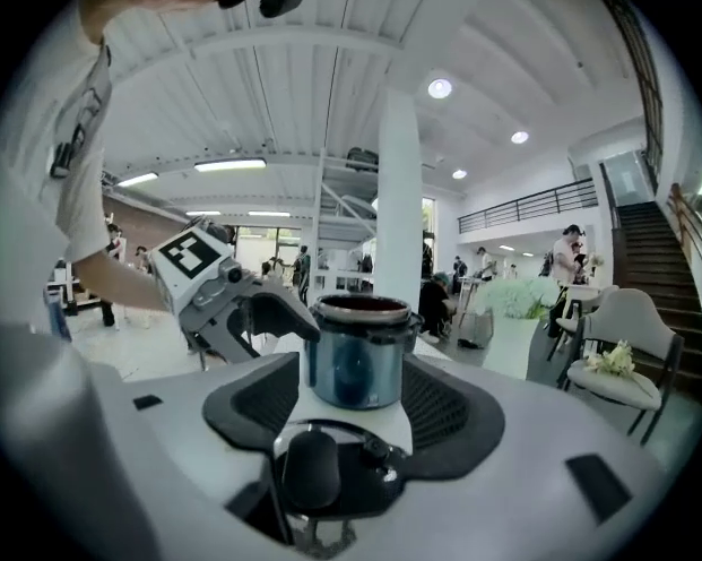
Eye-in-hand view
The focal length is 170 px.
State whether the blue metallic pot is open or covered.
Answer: The blue pot is open at the top.
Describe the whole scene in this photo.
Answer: A wide fisheye view shows a bright, white indoor space with a blue metallic pot in front of a gripper and another gripper device with a black-and-white marker to the left. People are standing and working in the background near tables. On the right there are chairs, pale flowers and a dark staircase.
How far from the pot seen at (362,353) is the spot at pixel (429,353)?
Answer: roughly 0.43 m
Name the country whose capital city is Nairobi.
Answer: Nairobi is the capital of Kenya.
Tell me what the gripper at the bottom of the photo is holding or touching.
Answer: Its black jaws are around a dark, shiny lid-like object with a black handle.
